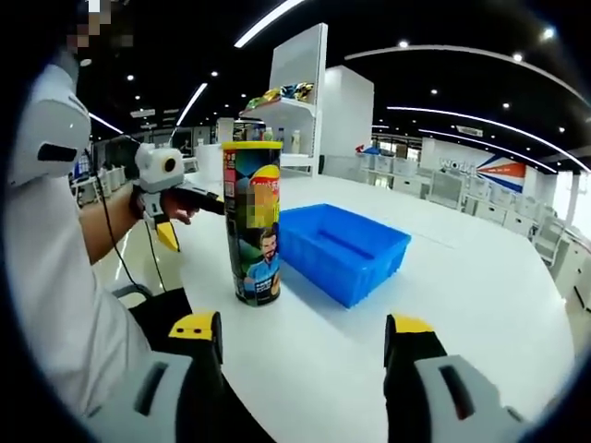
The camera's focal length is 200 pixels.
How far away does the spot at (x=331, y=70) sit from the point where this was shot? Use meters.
Approx. 2.49 metres

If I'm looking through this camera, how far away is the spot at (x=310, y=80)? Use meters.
Approx. 1.18 metres

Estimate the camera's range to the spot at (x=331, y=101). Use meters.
Approx. 2.65 metres

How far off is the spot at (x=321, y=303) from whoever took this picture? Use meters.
Approx. 0.26 metres

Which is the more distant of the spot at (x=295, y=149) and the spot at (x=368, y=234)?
The spot at (x=295, y=149)

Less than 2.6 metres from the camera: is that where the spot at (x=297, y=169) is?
Yep

